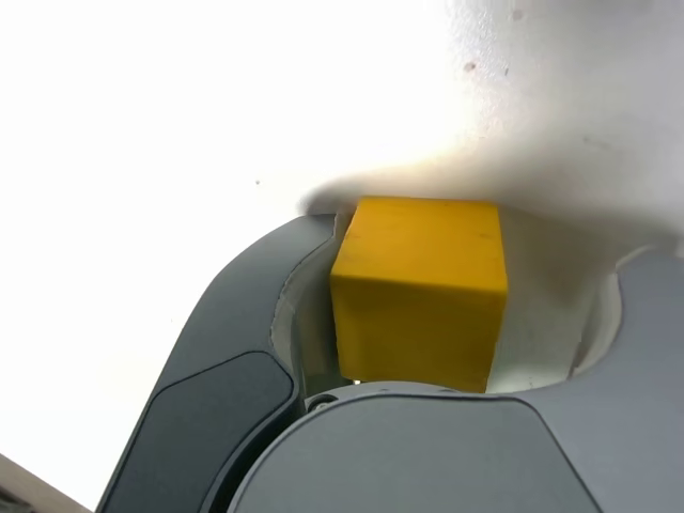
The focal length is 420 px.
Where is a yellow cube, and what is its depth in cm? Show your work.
Position in the image: (419, 285)
Edge pixels: (331, 282), (504, 299)
Span in the image = √((504 − 331)² + (299 − 282)²) = 174 px
True span ≈ 4.0 cm
Depth = focal length × true span ÷ span in the image = 420 × 4.0 ÷ 174 = 9.7 cm
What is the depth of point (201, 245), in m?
0.160
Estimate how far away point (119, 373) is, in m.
0.235
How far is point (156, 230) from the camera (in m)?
0.161
